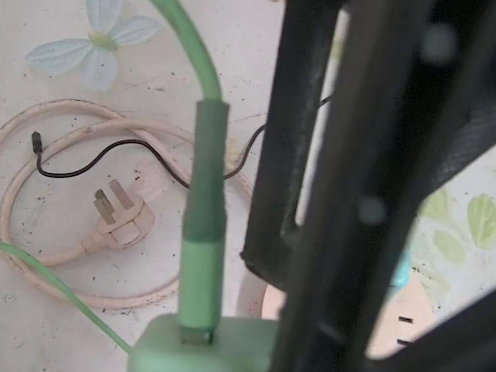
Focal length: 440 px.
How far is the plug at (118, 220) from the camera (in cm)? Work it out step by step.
Actual size ≈ 3.3 cm
Edges: (99, 216), (149, 229)
Size in the image = √((149 − 99)² + (229 − 216)²) = 52 px
Depth = focal length × actual size ÷ size in the image = 440 × 3.3 ÷ 52 = 27.9 cm
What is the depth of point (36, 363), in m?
0.284
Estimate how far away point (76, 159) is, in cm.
33.9
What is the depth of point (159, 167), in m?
0.334
